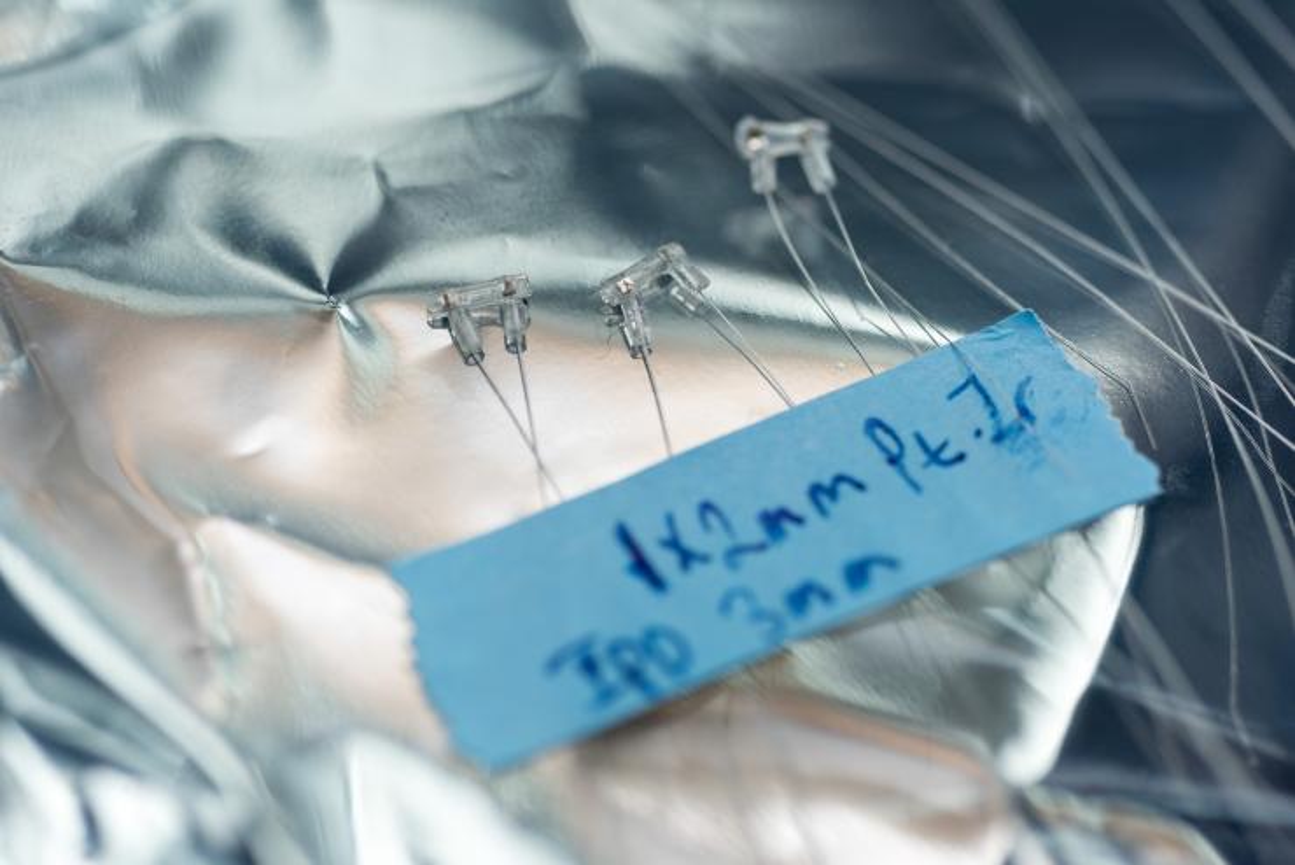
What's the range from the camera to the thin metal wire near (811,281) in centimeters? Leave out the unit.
13.7
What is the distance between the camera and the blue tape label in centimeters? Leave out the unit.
12.1
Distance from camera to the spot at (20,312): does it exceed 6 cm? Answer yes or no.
yes
